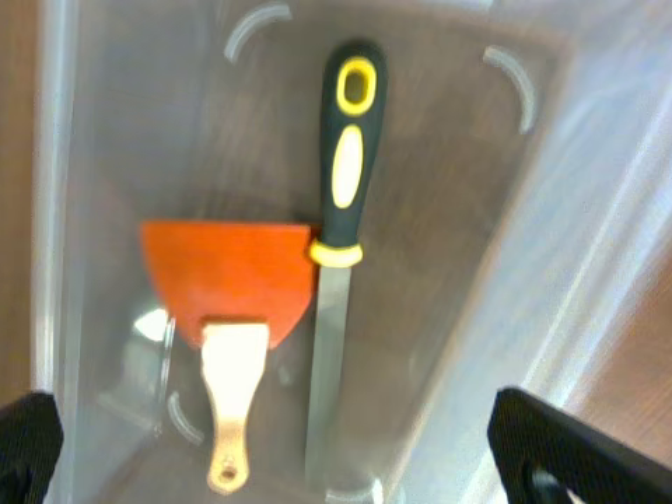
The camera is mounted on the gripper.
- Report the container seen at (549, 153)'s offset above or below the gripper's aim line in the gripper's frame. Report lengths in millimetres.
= up 25
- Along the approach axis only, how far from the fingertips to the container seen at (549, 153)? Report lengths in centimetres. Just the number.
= 12.9
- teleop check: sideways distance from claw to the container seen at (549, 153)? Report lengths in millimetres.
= right 120
